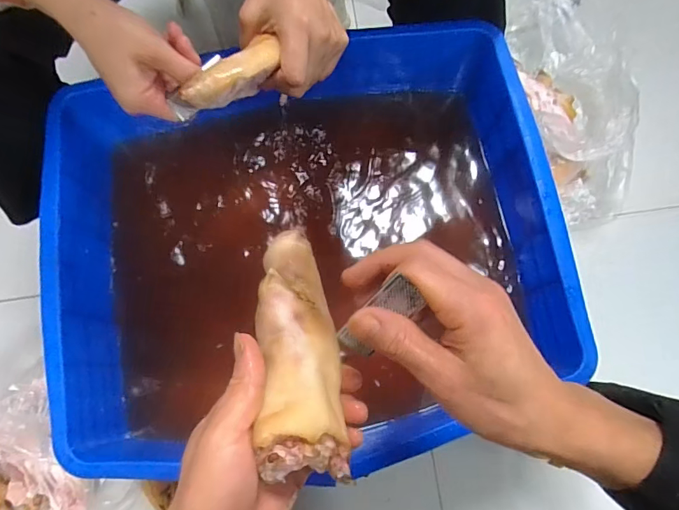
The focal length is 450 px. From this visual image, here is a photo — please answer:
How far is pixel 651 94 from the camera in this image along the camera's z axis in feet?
3.368

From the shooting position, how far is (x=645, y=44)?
3.344 feet

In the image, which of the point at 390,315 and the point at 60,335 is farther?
the point at 60,335

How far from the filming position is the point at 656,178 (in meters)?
1.025

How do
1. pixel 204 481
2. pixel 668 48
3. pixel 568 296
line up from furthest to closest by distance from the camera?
pixel 668 48
pixel 568 296
pixel 204 481

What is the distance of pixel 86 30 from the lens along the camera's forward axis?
33.5cm

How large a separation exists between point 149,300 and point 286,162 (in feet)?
0.898

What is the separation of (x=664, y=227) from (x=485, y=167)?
0.630 metres

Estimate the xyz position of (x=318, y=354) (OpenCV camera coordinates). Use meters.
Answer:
(-0.014, 0.064, 0.288)

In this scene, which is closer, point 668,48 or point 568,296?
point 568,296

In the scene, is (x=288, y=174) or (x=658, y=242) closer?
(x=288, y=174)

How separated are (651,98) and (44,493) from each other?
141.0 cm

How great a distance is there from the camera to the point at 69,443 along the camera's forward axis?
1.485 ft

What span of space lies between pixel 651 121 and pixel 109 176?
1139 mm

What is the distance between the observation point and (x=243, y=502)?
0.237 m

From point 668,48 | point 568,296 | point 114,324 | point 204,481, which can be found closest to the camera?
point 204,481

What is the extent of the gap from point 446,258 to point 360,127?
45.2cm

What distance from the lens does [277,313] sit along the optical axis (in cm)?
29.8

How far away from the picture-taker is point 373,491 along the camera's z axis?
2.374ft

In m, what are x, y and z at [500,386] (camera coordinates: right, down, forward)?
(0.082, 0.066, 0.227)

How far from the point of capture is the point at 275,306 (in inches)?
11.79

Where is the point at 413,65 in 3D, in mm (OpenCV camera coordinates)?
(105, -268, 632)

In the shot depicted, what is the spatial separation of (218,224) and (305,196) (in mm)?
130
